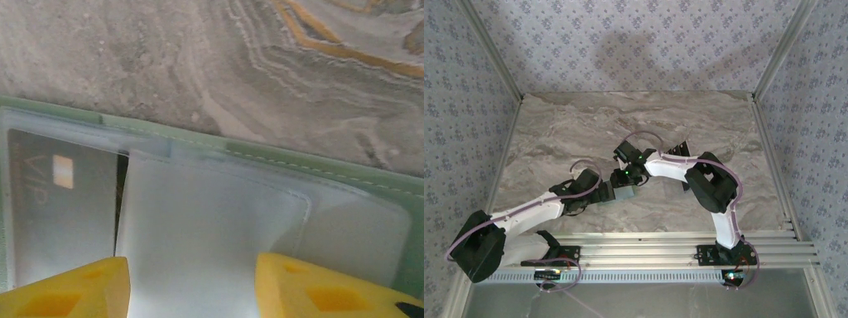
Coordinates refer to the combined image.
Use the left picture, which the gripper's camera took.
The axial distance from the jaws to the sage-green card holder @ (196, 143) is 20mm.
